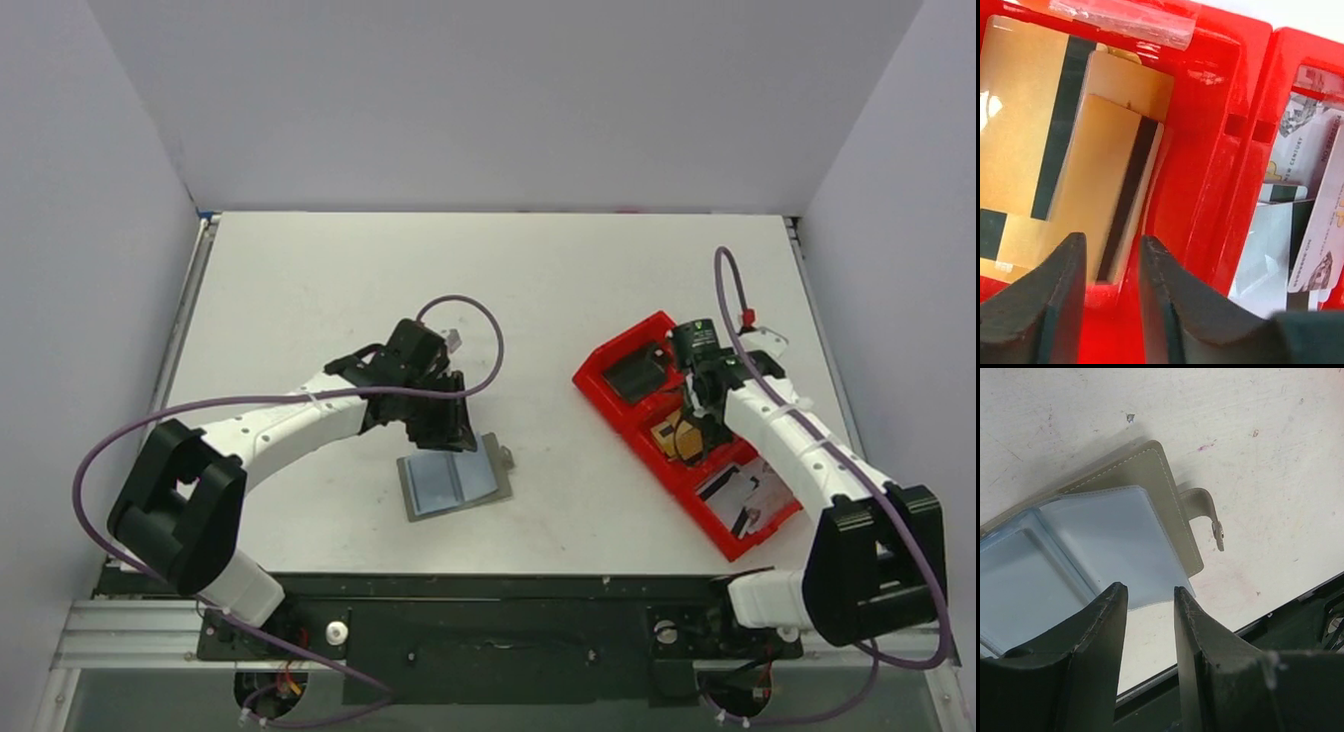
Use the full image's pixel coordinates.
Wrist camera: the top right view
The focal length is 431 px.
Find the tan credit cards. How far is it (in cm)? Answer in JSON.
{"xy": [1020, 141], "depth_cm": 19.3}
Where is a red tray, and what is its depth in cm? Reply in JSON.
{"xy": [1257, 82], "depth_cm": 14.3}
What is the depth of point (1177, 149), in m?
0.19
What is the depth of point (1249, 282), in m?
0.23
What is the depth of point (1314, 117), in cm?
21.6
